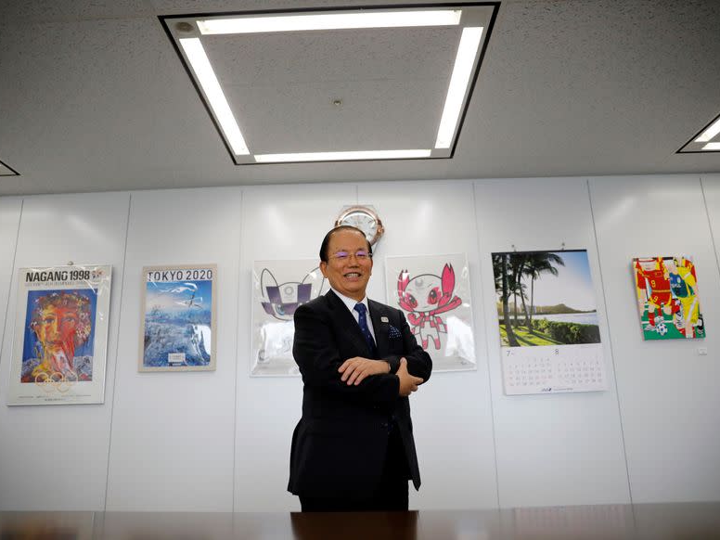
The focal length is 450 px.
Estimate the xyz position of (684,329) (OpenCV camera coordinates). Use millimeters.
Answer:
(2613, 482, 3673)

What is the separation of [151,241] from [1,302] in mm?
1333

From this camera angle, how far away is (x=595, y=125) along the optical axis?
3.15 meters

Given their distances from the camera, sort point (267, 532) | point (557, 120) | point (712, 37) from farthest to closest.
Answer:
point (557, 120)
point (712, 37)
point (267, 532)

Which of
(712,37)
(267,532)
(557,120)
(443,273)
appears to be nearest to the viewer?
(267,532)

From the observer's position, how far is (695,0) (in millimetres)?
2080

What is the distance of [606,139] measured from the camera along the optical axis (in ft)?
11.0

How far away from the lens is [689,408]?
140 inches

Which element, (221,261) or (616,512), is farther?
(221,261)

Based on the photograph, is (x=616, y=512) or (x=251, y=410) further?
(x=251, y=410)

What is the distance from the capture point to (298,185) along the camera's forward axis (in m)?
3.95

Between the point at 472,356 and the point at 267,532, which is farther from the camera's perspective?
the point at 472,356

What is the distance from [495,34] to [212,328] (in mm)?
2841

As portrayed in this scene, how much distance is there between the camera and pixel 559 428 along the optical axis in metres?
3.52

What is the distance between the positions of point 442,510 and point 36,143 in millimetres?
3576

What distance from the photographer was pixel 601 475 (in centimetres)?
344

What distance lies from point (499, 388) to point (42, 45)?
360 cm

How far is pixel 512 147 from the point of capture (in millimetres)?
3427

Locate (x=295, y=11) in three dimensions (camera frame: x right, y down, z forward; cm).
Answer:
(-30, -119, 209)

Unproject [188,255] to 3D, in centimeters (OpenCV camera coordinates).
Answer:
(-144, -12, 383)

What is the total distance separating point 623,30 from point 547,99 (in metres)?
0.60

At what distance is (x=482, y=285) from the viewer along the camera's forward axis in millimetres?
3748

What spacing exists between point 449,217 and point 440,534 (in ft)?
11.1
